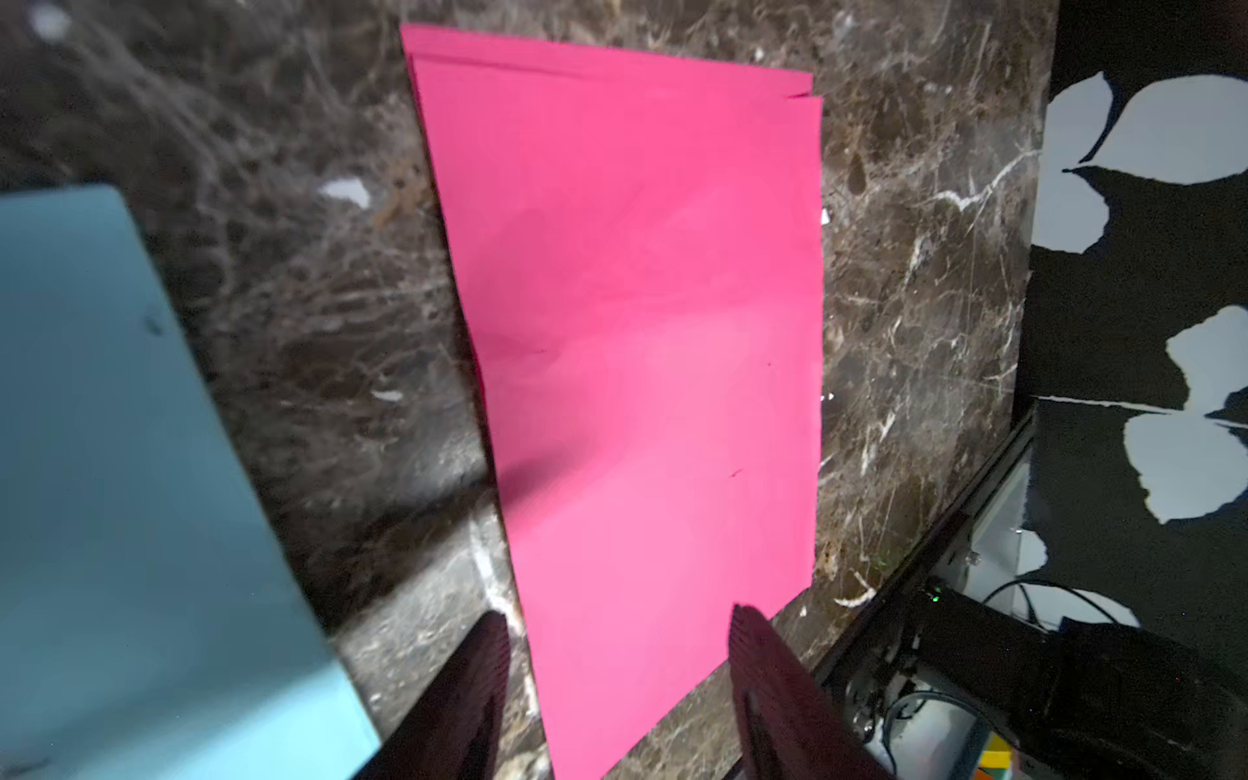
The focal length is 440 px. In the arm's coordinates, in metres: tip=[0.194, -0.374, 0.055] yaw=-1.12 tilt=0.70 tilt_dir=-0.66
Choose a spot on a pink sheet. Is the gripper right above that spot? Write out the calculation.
Pink sheet: pixel (626, 171)
Where the gripper would land: (529, 544)
Offset right in the picture ≈ 0.034 m
Offset up in the picture ≈ 0.099 m
Picture right, in the arm's axes = (cos(yaw), sin(yaw)) = (cos(-1.12), sin(-1.12)) = (0.436, -0.900)
Picture up, in the arm's axes = (-sin(yaw), cos(yaw)) = (0.900, 0.436)
Move = offset right × picture right + offset up × picture up = 0.034 × (0.436, -0.900) + 0.099 × (0.900, 0.436) = (0.104, 0.013) m
New position = tip + move = (0.194, -0.374) + (0.104, 0.013) = (0.298, -0.361) m
Length of the move = √(0.104² + 0.013²) = 0.105 m
Lined up (within 0.02 m)? 0.105 ≥ 0.02, so no
